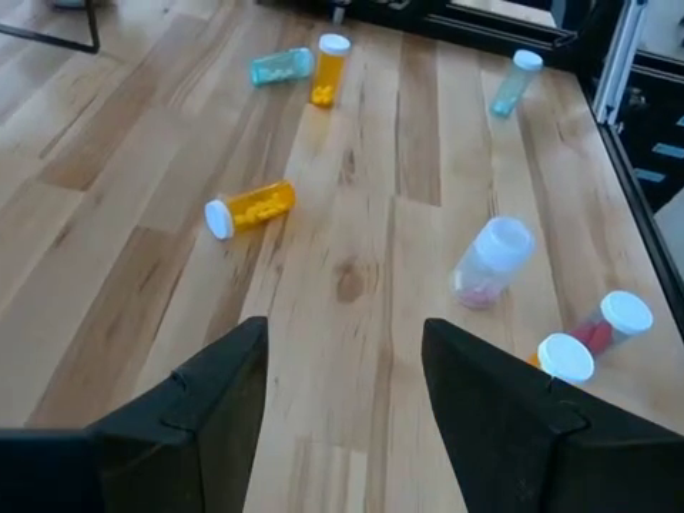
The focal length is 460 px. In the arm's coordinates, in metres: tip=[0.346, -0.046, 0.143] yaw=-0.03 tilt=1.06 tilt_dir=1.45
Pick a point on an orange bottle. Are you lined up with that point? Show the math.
Orange bottle: at (250, 210)
Spot straight below the gripper: (283, 501)
Offset right in the image ≈ -0.034 m
Offset up in the image ≈ 0.181 m
Image right, in the arm's axes = (cos(yaw), sin(yaw)) = (cos(-0.03), sin(-0.03)) = (1.000, -0.030)
Image up, in the arm's axes = (-sin(yaw), cos(yaw)) = (0.030, 1.000)
Move = offset right × image right + offset up × image up = -0.034 × (1.000, -0.030) + 0.181 × (0.030, 1.000) = (-0.029, 0.182) m
New position = tip + move = (0.346, -0.046) + (-0.029, 0.182) = (0.317, 0.136) m
Length of the move = √((-0.029)² + 0.182²) = 0.184 m
Lined up (within 0.02 m)? 0.184 ≥ 0.02, so no
